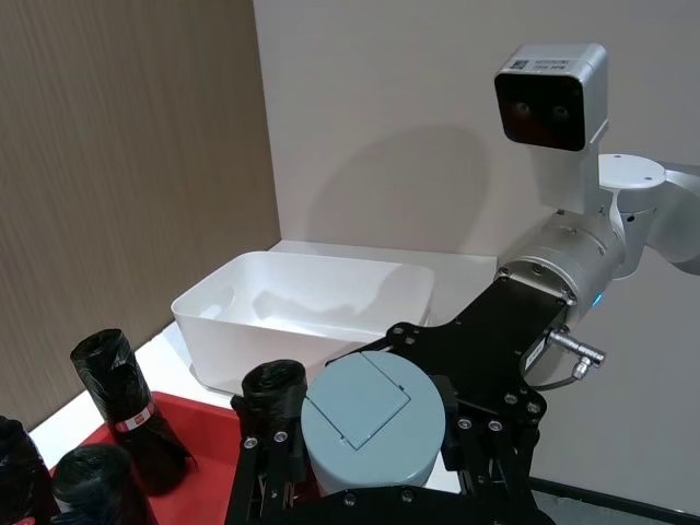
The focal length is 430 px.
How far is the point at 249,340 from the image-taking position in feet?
1.562

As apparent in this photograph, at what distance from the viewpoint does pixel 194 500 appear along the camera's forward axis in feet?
1.300

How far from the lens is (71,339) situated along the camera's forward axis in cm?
53.4

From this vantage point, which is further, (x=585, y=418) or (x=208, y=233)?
(x=585, y=418)

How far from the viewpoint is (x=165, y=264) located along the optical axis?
67.9 cm

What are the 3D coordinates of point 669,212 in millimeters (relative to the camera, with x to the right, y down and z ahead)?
(245, -34, 329)

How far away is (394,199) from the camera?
2.939ft

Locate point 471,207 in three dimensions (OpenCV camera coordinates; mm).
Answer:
(237, -98, 853)

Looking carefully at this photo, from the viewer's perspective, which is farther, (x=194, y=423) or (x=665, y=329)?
(x=665, y=329)

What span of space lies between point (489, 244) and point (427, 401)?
30.03 inches

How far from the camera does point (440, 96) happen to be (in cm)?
79.1

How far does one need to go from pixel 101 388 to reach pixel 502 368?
0.315 m

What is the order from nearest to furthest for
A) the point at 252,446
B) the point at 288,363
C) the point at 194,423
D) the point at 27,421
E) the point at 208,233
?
the point at 252,446
the point at 288,363
the point at 194,423
the point at 27,421
the point at 208,233

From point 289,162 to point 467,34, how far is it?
43.0 centimetres

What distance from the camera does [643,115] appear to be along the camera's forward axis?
709 mm

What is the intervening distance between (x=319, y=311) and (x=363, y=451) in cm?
51.9

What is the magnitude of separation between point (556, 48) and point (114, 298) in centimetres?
59.9

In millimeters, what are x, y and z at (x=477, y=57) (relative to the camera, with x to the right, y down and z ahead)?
(218, -348, 747)

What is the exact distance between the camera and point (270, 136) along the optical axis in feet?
3.056

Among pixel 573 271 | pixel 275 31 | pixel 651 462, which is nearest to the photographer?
pixel 573 271

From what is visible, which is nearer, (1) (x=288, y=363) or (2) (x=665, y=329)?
(1) (x=288, y=363)

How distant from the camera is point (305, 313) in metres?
0.671

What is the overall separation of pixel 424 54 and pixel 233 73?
0.353 metres
